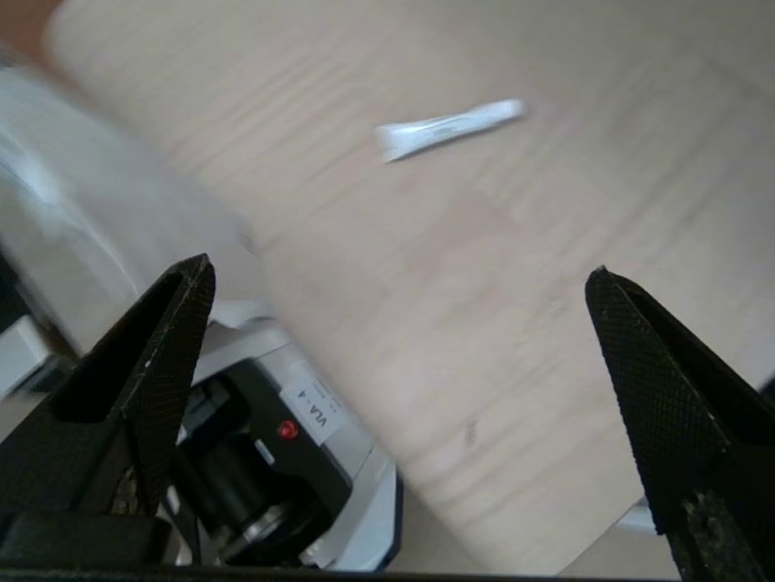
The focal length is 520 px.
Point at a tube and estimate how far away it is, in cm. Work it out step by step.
Location: (449, 128)
Edge pixels: (382, 144), (523, 115)
Size in pixels = √((523 − 382)² + (144 − 115)²) = 144 px
Actual size ≈ 7.8 cm
Depth = focal length × actual size ÷ size in pixels = 520 × 7.8 ÷ 144 = 28.2 cm
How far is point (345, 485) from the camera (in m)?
0.802
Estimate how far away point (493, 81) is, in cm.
28.9
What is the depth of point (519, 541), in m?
0.230
